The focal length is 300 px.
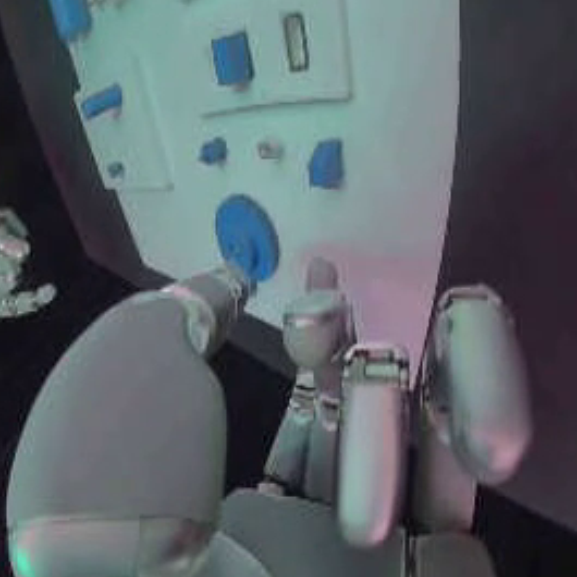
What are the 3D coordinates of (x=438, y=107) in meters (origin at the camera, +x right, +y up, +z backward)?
(0.071, 0.067, -0.120)

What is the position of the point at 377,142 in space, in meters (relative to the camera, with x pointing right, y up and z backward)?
(0.047, 0.061, -0.146)

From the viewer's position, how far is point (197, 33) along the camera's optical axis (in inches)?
6.32

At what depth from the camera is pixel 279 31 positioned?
0.443 ft

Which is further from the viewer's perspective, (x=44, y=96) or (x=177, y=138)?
(x=44, y=96)

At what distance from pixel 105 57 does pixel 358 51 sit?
0.234m

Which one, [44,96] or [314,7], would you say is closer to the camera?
[314,7]

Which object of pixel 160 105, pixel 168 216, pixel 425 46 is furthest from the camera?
pixel 168 216

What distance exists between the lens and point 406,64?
11.8 centimetres

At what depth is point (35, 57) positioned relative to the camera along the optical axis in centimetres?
28.4

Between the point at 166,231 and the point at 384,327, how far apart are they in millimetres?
241

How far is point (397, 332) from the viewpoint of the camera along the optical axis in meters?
0.199

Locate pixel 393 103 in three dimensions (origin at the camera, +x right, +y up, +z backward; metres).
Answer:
(0.052, 0.072, -0.131)

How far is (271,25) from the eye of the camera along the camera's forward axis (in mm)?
135

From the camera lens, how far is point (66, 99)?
0.294 m

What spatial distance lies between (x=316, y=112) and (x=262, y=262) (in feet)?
0.341

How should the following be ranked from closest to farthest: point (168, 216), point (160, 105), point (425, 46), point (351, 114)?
point (425, 46) → point (351, 114) → point (160, 105) → point (168, 216)

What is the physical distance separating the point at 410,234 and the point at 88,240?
583 mm

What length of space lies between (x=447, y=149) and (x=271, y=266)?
0.141 metres

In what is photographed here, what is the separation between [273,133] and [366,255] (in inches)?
3.34

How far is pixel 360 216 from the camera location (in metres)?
0.175

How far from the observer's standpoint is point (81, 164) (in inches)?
14.09

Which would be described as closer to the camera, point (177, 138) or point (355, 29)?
point (355, 29)
